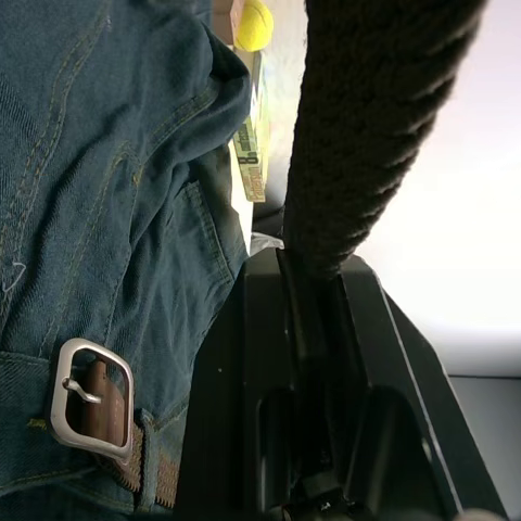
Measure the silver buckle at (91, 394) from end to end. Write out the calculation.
Actual span: about 4.2 cm
Edge pixels: (90, 451), (93, 343)
Span in the image = sqrt((93 - 90)^2 + (451 - 343)^2) = 108 px
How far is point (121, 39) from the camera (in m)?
0.219
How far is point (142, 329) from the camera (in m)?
0.237
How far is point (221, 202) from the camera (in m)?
0.361
